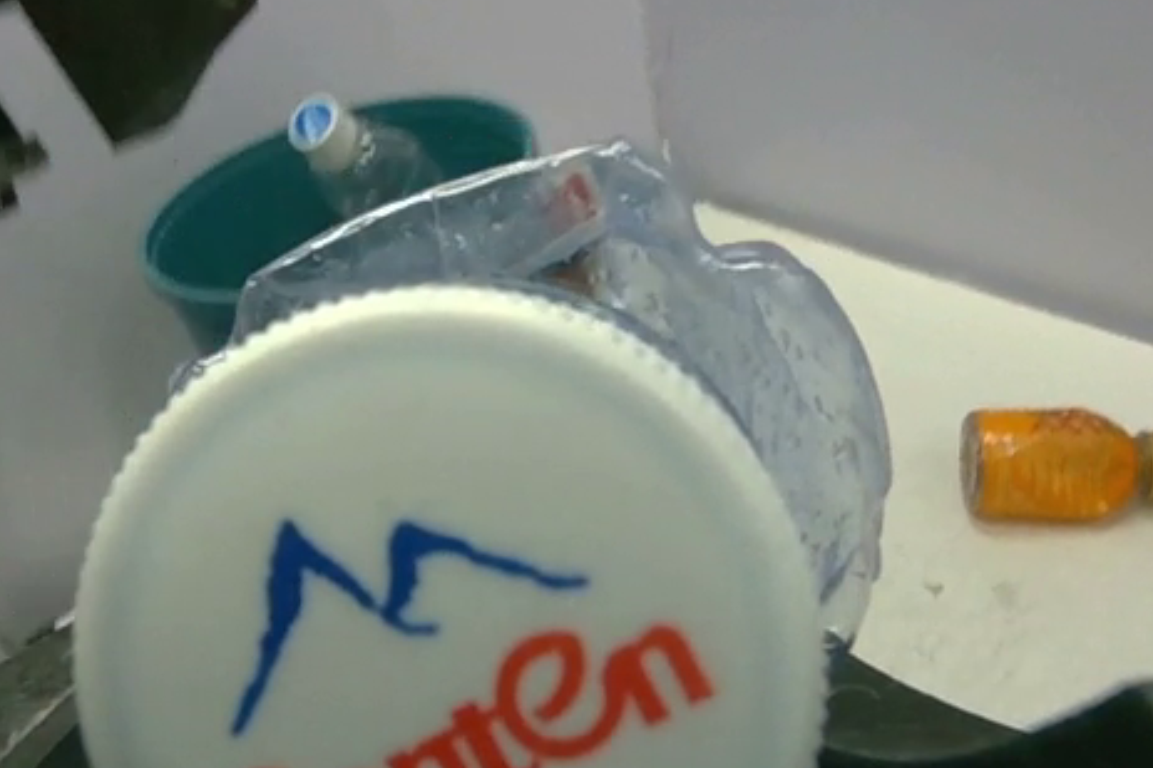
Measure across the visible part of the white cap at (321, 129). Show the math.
Physical size ≈ 4.3 cm
Edge pixels: (299, 105), (352, 164)
Size in pixels = √((352 − 299)² + (164 − 105)²) = 79 px
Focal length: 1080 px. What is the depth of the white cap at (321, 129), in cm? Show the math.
Distance from the camera = focal length × physical size / size in pixels = 1080 × 4.3 / 79 = 58.8 cm
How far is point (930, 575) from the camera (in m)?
0.642
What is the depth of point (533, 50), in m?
0.935
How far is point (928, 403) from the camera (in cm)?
76.0
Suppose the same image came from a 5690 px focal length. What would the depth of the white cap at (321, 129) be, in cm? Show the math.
Distance from the camera = focal length × physical size / size in pixels = 5690 × 4.3 / 79 = 309.7 cm
